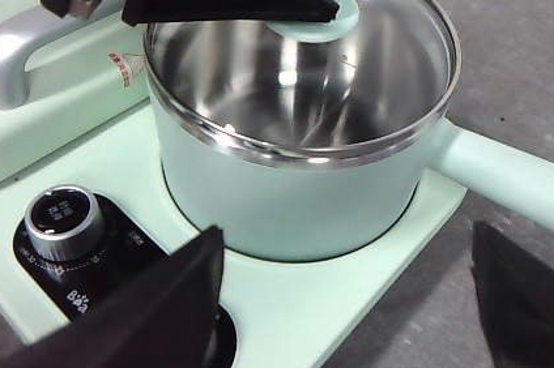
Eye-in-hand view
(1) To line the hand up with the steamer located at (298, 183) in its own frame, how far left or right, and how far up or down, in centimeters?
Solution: Left 2.2 centimeters; down 5.3 centimeters
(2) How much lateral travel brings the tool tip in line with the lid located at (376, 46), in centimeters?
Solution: Right 1.6 centimeters
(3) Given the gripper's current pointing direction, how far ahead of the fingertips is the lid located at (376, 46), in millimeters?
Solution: 209 millimeters
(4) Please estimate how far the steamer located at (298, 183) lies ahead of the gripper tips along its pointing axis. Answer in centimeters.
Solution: 12.2 centimeters
